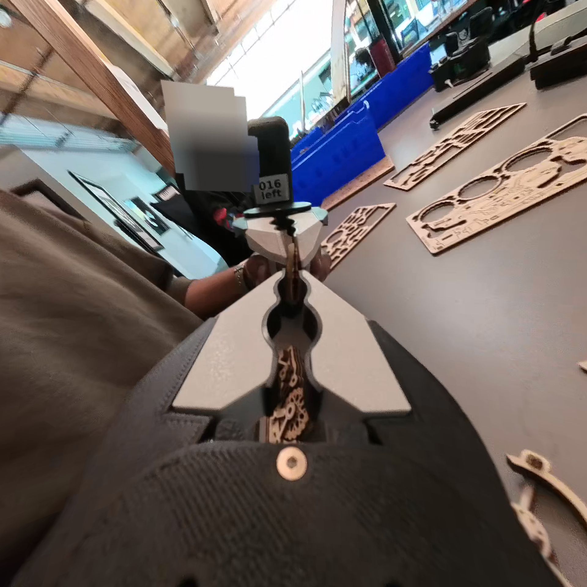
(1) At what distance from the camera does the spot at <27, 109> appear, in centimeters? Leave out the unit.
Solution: 337.5
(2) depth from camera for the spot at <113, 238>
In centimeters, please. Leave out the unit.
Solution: 34.5
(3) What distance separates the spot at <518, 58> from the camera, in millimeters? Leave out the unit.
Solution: 386
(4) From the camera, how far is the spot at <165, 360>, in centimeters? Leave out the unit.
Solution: 7.7
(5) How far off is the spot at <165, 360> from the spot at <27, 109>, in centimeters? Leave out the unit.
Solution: 550.4
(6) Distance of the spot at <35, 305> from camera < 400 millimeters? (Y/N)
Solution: Y
